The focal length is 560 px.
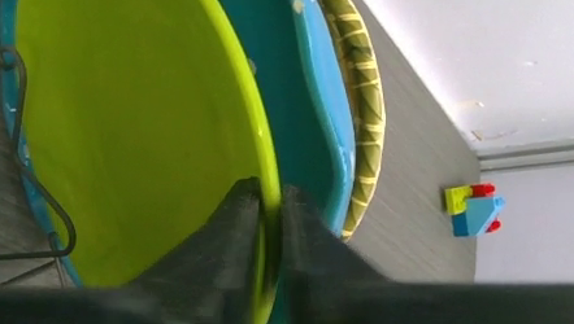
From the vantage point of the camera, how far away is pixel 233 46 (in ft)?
0.43

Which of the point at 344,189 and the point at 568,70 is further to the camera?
the point at 568,70

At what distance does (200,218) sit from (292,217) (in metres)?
0.06

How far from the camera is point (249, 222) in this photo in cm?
11.4

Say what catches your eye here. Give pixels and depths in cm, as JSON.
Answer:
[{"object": "blue dotted plate", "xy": [283, 65], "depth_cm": 15.8}, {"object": "lime-green plate", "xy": [127, 104], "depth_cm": 18.3}, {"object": "yellow woven-look plate", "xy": [361, 91], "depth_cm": 21.1}]

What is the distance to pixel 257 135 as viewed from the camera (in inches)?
5.03

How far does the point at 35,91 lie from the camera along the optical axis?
213 mm

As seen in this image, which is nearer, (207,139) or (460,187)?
(207,139)

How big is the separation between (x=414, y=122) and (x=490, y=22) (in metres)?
0.14

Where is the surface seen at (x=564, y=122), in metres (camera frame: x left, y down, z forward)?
(-0.386, -0.056, 0.783)

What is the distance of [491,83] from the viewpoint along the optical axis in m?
0.74

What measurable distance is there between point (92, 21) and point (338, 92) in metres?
0.08

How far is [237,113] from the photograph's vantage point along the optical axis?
0.455 ft

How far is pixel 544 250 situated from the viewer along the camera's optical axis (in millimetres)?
785

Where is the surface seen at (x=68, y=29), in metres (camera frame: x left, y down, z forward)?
(0.075, -0.045, 0.188)

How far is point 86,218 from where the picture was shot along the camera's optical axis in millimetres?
213

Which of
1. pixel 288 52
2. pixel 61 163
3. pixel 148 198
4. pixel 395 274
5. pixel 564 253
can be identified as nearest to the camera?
pixel 288 52

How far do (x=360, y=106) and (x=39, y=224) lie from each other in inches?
7.03
